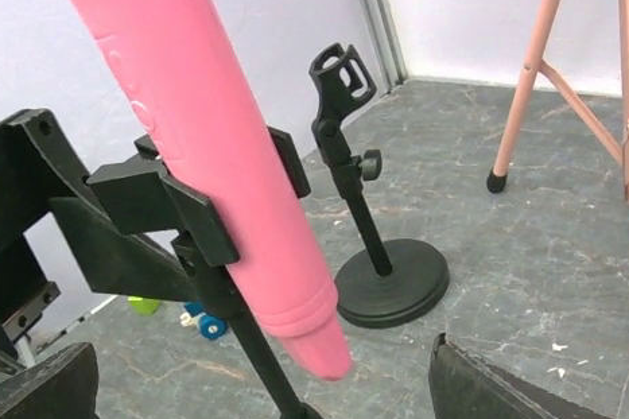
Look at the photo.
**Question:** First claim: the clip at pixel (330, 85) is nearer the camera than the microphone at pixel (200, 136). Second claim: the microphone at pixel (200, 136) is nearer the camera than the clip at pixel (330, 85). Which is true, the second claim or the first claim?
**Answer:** The second claim.

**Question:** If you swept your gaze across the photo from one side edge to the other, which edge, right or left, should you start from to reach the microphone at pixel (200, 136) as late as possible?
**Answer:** Right.

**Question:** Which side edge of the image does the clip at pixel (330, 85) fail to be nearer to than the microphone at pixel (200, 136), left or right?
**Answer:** Left.

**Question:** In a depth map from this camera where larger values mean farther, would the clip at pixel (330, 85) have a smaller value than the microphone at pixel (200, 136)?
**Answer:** No.

